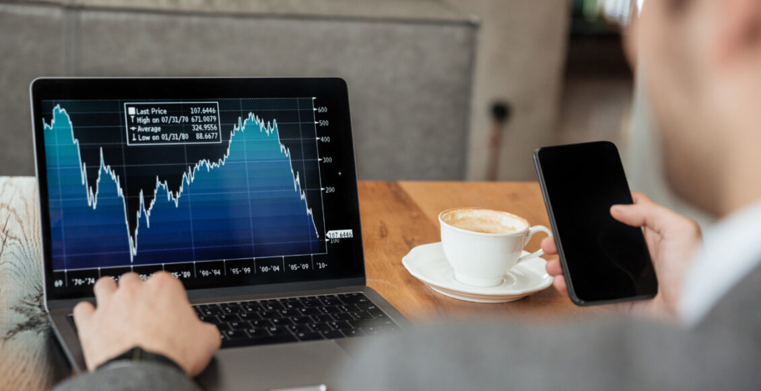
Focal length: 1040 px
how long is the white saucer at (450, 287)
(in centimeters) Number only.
15.2

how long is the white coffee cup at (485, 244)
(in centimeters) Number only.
10.8

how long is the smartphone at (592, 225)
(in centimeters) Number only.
15.8

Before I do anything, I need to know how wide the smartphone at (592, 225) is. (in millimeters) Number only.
82

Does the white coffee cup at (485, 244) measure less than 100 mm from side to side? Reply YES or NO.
YES

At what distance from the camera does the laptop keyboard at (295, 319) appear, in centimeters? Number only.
93.0

